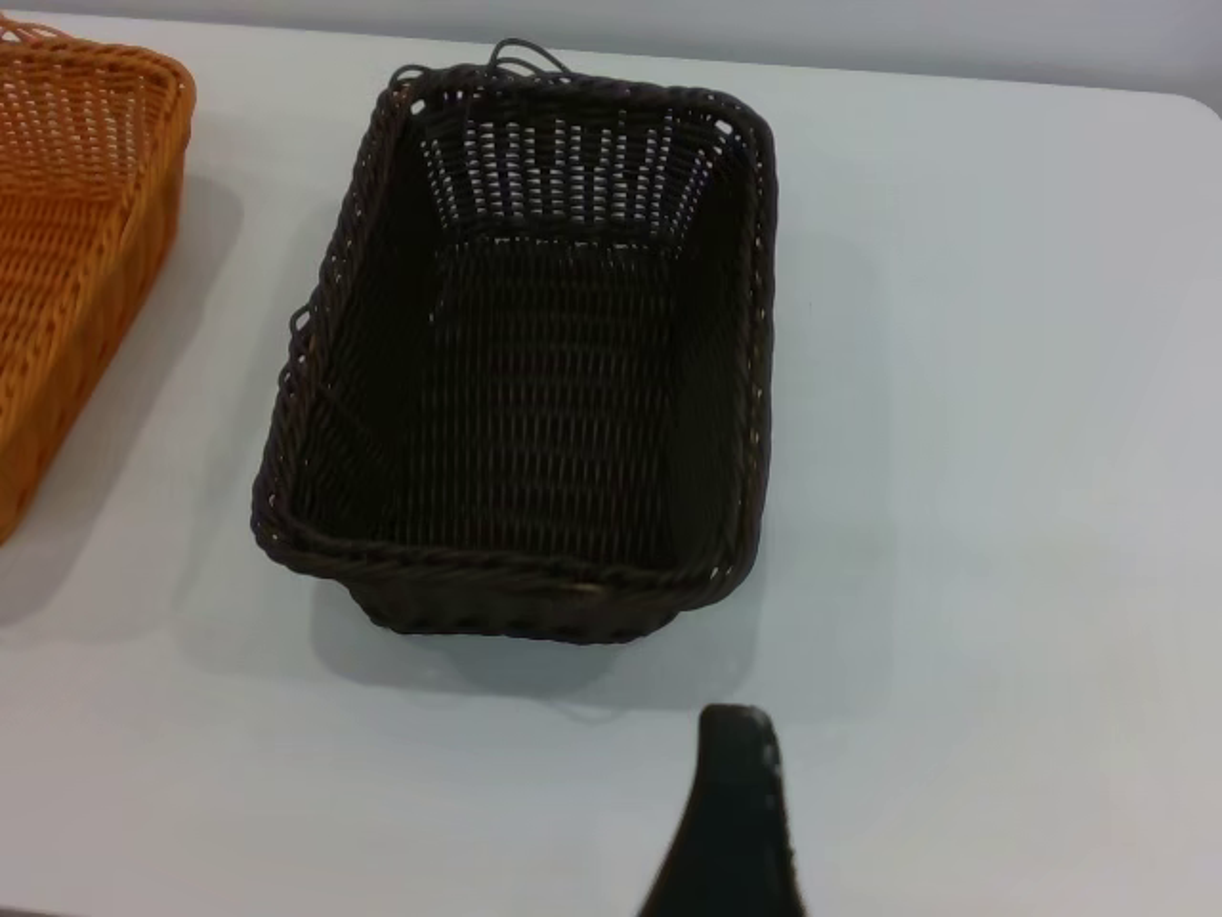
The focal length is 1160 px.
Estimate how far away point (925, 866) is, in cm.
46.1
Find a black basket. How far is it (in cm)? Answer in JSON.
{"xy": [545, 365], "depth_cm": 60.3}
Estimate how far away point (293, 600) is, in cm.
53.5
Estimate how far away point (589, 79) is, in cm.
58.9
